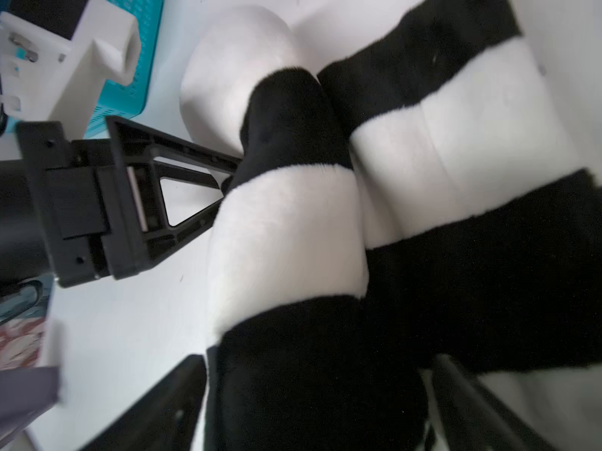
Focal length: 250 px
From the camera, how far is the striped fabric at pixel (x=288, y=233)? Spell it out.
Four inches
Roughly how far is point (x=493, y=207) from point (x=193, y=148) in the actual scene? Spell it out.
Six inches
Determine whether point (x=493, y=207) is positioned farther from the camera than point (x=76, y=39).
Nope
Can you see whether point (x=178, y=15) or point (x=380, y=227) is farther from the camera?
Point (x=178, y=15)
